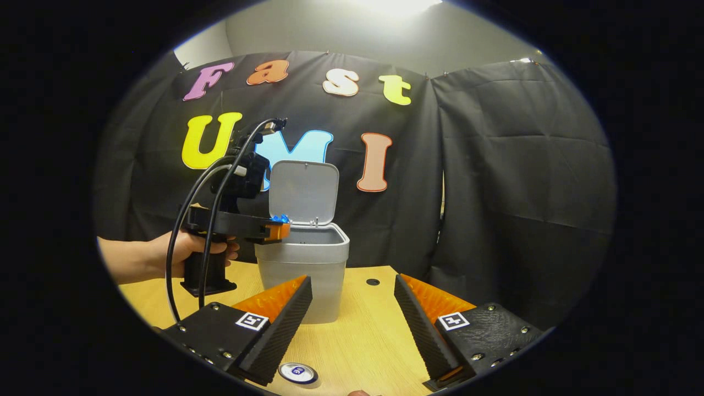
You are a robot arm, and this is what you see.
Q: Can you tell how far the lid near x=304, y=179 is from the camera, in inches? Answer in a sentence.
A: From where the picture was taken, the lid near x=304, y=179 is about 18.0in away.
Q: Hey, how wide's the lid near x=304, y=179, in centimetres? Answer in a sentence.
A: The breadth of the lid near x=304, y=179 is about 18.9cm.
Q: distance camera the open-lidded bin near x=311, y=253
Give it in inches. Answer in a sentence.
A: From the viewpoint of this photo, the open-lidded bin near x=311, y=253 is 12.0in away.
